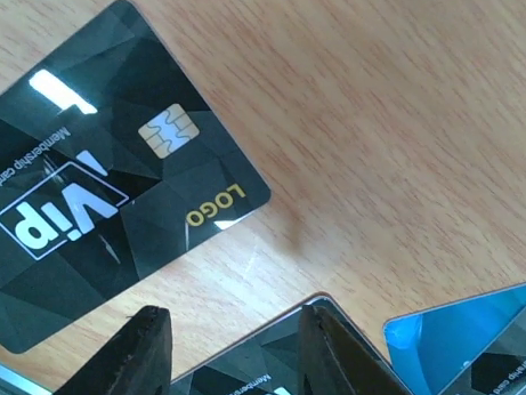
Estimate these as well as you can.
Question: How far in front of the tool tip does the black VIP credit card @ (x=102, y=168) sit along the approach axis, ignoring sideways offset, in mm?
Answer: About 19 millimeters.

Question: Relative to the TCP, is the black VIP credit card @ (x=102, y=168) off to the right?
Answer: Nope.

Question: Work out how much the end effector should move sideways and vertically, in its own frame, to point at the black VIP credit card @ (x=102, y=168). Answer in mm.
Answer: Left 30 millimeters, up 29 millimeters.

